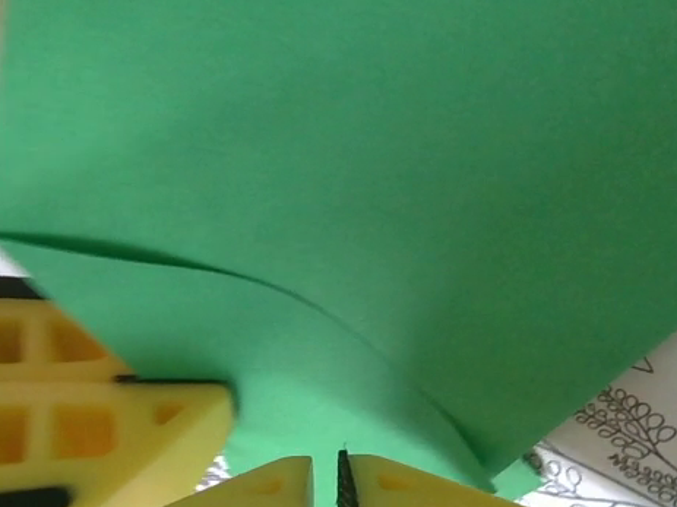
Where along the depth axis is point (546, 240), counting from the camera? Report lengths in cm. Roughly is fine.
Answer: 8 cm
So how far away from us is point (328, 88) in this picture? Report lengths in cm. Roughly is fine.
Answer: 9 cm
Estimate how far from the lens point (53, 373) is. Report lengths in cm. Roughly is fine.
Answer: 10 cm
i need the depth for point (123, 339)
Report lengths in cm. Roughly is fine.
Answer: 10 cm
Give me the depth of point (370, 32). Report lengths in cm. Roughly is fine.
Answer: 8 cm
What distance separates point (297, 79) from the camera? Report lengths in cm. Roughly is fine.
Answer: 9 cm
